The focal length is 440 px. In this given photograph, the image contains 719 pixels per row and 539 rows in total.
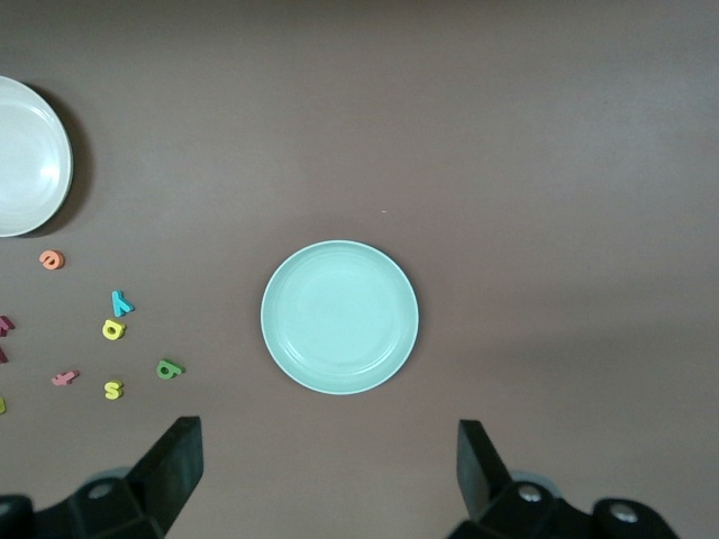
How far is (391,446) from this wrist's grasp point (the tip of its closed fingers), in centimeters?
46.8

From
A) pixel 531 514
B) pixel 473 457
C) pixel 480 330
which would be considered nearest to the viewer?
pixel 531 514

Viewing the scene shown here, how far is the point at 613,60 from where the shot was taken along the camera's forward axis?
20.28 inches

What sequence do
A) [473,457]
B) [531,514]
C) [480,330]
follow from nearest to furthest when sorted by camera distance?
[531,514]
[473,457]
[480,330]

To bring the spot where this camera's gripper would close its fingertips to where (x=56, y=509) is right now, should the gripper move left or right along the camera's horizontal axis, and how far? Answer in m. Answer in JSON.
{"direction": "left", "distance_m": 0.064}

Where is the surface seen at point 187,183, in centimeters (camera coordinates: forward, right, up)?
(55.9, -22.6, 11.3)

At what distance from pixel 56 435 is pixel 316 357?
397 mm

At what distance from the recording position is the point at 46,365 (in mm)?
602

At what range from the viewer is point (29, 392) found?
0.61 meters

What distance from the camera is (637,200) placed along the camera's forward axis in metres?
0.54

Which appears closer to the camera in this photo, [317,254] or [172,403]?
[317,254]

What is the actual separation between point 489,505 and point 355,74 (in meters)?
0.52

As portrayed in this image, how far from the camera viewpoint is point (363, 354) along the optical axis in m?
0.57

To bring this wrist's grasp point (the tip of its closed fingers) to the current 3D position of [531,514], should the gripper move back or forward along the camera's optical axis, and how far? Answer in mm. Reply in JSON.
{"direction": "back", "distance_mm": 67}

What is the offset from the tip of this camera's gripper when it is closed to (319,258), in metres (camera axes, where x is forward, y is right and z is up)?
(0.389, -0.043, 0.076)

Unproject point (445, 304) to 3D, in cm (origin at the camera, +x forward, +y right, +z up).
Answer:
(56.3, 10.7, -4.3)

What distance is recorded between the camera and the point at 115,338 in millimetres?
585

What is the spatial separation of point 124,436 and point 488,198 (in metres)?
0.60

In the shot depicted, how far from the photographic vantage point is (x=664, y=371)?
560mm

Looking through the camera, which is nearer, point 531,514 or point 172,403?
point 531,514

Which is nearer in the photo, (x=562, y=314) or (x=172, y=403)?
(x=562, y=314)

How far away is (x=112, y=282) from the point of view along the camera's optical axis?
0.58 meters

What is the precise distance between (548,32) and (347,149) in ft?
0.91

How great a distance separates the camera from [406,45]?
52.4 centimetres

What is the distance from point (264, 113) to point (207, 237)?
0.17m

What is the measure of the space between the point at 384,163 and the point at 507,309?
0.24 m

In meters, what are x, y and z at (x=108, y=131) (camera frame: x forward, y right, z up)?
(0.555, -0.327, 0.180)
